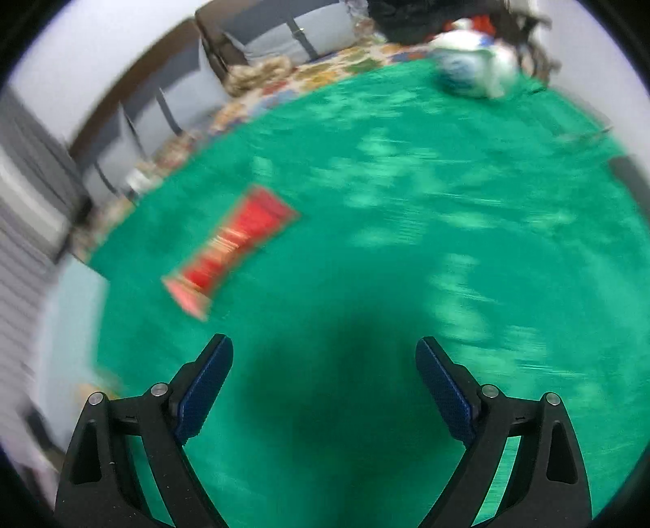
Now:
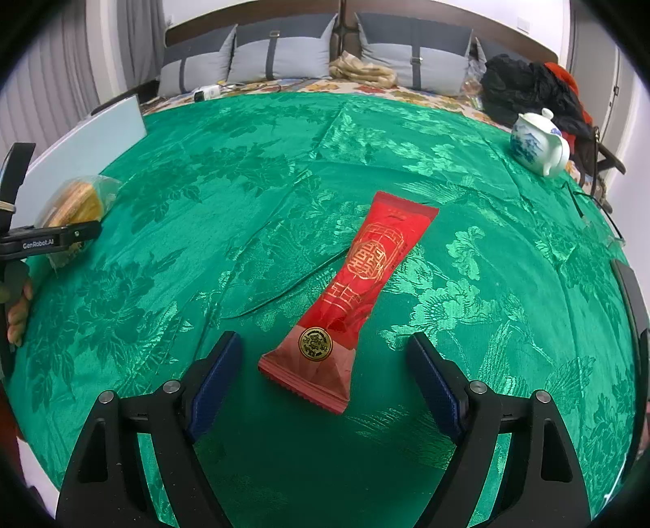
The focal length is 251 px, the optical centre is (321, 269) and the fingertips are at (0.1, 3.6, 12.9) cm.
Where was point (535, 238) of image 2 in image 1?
[525, 214]
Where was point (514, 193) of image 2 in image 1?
[477, 157]
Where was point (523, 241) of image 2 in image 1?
[514, 232]
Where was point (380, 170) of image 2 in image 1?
[329, 219]
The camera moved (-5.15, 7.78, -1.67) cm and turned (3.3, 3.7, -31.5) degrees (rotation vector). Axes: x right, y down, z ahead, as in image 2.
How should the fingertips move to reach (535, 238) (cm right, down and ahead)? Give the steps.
Match in image 1: (525, 214)
Lens distortion: too large to triangulate
Depth ≈ 16.6 cm
Right of the camera ≈ 19.5 cm
Down from the camera ≈ -2.8 cm
From the fingertips = (right, down, depth) − fingertips = (19.5, -2.8, 16.6) − (0.1, 3.6, 12.9) = (19.4, -6.4, 3.7) cm
Would the fingertips close on that exact spot? no
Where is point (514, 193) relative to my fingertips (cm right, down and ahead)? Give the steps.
Match in image 1: (477, 157)
Lens distortion: too large to triangulate
Depth ≈ 21.0 cm
Right of the camera ≈ 21.5 cm
Down from the camera ≈ -8.5 cm
From the fingertips = (right, down, depth) − fingertips = (21.5, -8.5, 21.0) − (0.1, 3.6, 12.9) = (21.4, -12.1, 8.1) cm
Would the fingertips close on that exact spot? no
